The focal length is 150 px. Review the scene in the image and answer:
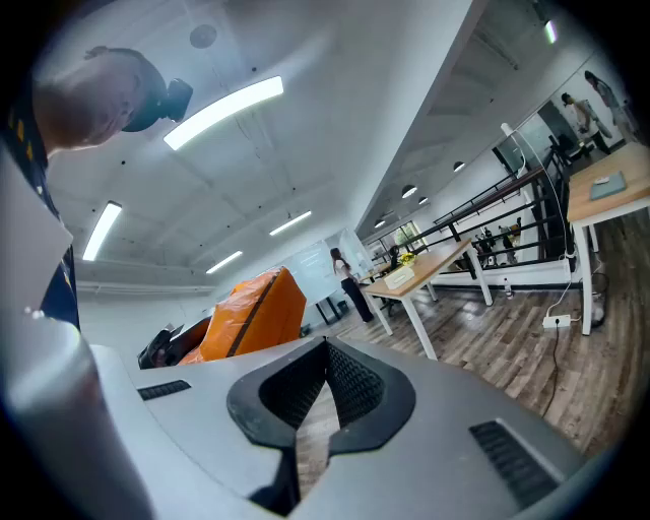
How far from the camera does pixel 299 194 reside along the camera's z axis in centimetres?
418.4

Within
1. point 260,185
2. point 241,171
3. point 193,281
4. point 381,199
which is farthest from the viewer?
point 381,199

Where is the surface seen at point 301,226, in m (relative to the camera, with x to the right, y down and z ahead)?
(-0.815, -1.130, 5.021)

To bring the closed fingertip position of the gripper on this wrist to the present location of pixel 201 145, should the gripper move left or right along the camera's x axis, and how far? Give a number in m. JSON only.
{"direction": "left", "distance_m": 1.898}

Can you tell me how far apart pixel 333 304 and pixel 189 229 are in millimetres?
4426

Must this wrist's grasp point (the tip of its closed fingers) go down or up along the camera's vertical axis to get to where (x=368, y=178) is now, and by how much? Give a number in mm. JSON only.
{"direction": "up", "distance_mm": 1672}

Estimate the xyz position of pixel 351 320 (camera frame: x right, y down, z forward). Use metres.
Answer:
(0.622, 1.408, 3.447)

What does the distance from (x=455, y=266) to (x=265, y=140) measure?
12.958 feet

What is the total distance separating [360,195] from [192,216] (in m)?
3.880

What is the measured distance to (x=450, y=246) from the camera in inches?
54.06

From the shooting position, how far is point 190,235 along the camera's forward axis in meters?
3.114

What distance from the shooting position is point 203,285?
13.367 feet

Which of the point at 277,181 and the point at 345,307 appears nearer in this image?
the point at 277,181

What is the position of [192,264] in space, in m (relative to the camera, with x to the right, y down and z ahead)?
(-4.169, 0.120, 3.922)

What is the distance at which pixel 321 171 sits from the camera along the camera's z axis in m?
3.689

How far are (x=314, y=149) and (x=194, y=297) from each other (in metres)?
5.298

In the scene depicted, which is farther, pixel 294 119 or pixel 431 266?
pixel 294 119

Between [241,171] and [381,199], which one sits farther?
[381,199]

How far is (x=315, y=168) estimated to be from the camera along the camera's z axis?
3.485 meters

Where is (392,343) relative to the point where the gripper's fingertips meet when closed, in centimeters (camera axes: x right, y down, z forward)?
(82.6, 96.3, 154.7)

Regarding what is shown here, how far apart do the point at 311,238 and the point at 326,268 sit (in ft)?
3.673

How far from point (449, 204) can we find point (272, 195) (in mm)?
7561

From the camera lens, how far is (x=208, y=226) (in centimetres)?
330.1

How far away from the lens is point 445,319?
4.729 feet

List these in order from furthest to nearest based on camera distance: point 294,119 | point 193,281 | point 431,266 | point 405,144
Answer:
point 193,281
point 294,119
point 405,144
point 431,266

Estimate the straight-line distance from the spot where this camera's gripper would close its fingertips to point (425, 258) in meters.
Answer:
1.850

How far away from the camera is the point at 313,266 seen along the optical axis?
4827 millimetres
